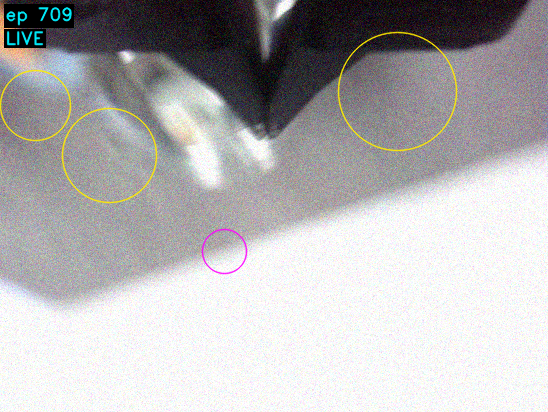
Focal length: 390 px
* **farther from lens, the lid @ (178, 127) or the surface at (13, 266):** the surface at (13, 266)
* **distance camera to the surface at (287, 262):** 89.4 centimeters
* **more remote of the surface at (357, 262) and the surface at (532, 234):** the surface at (357, 262)
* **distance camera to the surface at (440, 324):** 68.9 centimeters
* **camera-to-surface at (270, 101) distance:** 11.0 centimeters
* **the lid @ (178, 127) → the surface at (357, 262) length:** 53.2 centimeters
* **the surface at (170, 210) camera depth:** 78.7 centimeters
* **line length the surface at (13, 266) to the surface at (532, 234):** 108.0 centimeters
